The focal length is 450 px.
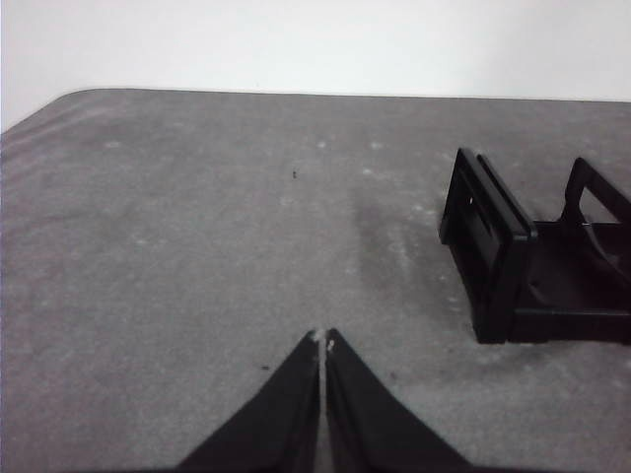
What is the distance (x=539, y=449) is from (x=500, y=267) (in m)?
0.093

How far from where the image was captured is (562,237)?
355mm

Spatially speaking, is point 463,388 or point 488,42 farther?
point 488,42

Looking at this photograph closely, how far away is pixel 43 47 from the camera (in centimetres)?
65.6

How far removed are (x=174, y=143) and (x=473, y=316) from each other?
392 mm

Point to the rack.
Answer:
[532, 260]

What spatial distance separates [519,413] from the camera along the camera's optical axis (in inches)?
9.30

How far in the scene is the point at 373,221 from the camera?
39.2 centimetres

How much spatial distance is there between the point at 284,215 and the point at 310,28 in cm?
37.1

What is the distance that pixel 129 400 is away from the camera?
0.779 feet

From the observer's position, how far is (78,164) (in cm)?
47.2

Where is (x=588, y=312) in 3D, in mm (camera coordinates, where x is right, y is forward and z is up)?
(159, 271, -46)

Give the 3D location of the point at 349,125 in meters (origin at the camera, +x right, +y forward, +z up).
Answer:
(0.035, 0.591, 0.147)

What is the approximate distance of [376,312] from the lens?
0.971ft

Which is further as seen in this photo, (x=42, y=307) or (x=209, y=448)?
(x=42, y=307)

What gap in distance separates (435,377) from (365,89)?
21.05 inches

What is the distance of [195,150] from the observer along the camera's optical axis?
20.07 inches

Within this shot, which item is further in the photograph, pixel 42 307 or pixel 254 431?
pixel 42 307
